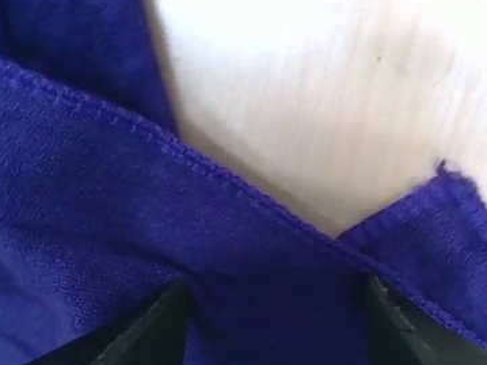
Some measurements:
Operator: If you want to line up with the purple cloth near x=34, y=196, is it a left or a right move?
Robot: left
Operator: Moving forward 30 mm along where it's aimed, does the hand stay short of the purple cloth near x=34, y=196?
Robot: No.
